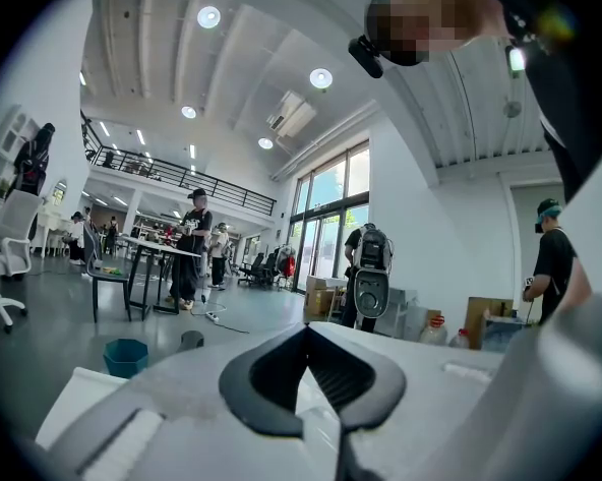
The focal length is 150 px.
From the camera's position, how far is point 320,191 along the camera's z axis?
4.77 metres

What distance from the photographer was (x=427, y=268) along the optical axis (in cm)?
181.4

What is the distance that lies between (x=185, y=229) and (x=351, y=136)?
14.297 feet

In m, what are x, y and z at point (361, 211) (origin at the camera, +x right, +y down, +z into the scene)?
(1.390, -0.683, 3.356)

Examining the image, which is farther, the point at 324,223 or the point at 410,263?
the point at 324,223

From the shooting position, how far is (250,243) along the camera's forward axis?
7.18 m

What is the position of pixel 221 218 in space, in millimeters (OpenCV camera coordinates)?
(-3519, -1000, 6284)

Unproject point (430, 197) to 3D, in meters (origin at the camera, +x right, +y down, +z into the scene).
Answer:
(2.020, -0.680, 1.927)

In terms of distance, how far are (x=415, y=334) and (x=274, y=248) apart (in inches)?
201.66

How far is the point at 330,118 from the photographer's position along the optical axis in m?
3.95

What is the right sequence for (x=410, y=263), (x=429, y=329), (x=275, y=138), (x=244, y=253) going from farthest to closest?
(x=244, y=253)
(x=275, y=138)
(x=410, y=263)
(x=429, y=329)

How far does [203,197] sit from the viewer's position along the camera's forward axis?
6.136 ft

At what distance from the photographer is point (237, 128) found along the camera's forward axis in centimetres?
531.7

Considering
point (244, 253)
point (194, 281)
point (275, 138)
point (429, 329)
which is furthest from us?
point (244, 253)

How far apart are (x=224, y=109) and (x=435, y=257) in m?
7.58

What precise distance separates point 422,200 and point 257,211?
5.60 metres

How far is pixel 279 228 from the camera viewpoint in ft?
19.35

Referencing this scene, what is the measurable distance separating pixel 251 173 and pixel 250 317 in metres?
6.03

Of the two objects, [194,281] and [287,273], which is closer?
[194,281]

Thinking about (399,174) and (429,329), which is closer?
(429,329)

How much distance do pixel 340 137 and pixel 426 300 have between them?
4528mm

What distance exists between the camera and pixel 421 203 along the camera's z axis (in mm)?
2041

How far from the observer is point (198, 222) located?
1.85 meters
